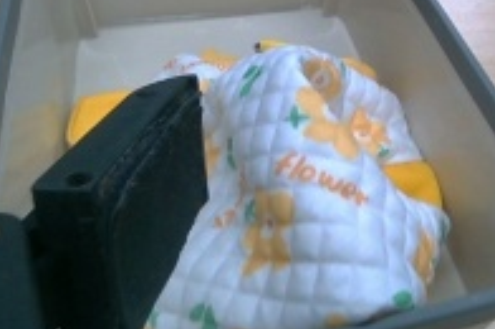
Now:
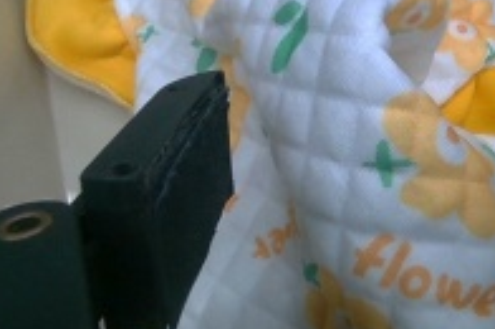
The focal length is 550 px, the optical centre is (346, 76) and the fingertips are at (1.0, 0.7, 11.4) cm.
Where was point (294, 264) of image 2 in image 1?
[238, 222]
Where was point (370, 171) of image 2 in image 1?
[287, 122]
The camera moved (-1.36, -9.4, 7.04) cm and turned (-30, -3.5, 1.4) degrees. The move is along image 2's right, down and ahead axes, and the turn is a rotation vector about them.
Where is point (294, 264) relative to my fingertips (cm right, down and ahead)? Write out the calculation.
Same point in image 1: (238, 222)
Lens distortion: small
Without the rotation = (238, 222) rotated by (30, 3.5, -1.4) degrees = (273, -71)
Parallax in y = -71 - 264 = -335 px
Pixels from centre = -71 - 76 = -147 px
Depth = (focal length * move down - pixels from centre * move ahead) / parallax = (550 * (-9.4) - (-147) * 7.04) / (-335) = (-5170 - (-1034.88)) / (-335) = -4135.12 / (-335) = 12.3 cm
Right of the camera = (x - centre x) * depth / focal length = (294 - 346) * 12.3 / 550 = -1.2 cm
Down from the camera = (y - centre y) * depth / focal length = (264 - 76) * 12.3 / 550 = 4.2 cm
Offset = (right, down, depth) - fingertips = (-1.2, 4.2, 12.3) - (1.0, 0.7, 11.4) = (-2.2, 3.5, 0.9) cm
Between the fingers? no
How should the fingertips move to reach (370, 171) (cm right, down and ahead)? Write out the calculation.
Same point in image 1: (287, 122)
Lens distortion: small
Without the rotation = (287, 122) rotated by (30, 3.5, -1.4) degrees = (315, -181)
Parallax in y = -181 - 171 = -352 px
Pixels from centre = -181 - 76 = -257 px
Depth = (focal length * move down - pixels from centre * move ahead) / parallax = (550 * (-9.4) - (-257) * 7.04) / (-352) = (-5170 - (-1809.28)) / (-352) = -3360.72 / (-352) = 9.5 cm
Right of the camera = (x - centre x) * depth / focal length = (370 - 346) * 9.5 / 550 = 0.4 cm
Down from the camera = (y - centre y) * depth / focal length = (171 - 76) * 9.5 / 550 = 1.6 cm
Offset = (right, down, depth) - fingertips = (0.4, 1.6, 9.5) - (1.0, 0.7, 11.4) = (-0.6, 0.9, -1.9) cm
Between the fingers? yes
